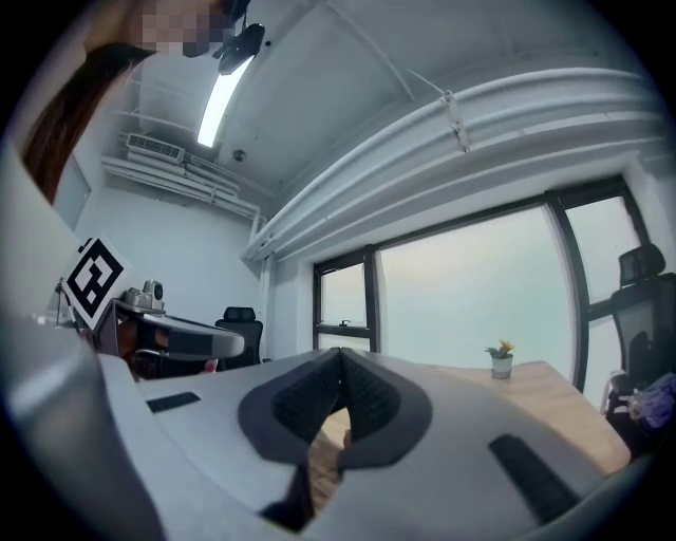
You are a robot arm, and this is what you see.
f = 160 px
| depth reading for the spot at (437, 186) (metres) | 1.00 |
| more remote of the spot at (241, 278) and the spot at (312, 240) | spot at (241, 278) |
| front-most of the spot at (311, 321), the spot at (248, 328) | spot at (248, 328) |
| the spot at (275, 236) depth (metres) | 2.02 |
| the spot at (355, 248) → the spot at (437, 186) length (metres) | 1.04 |
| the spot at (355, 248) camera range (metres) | 1.79 |
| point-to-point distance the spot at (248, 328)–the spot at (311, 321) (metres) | 0.80 |
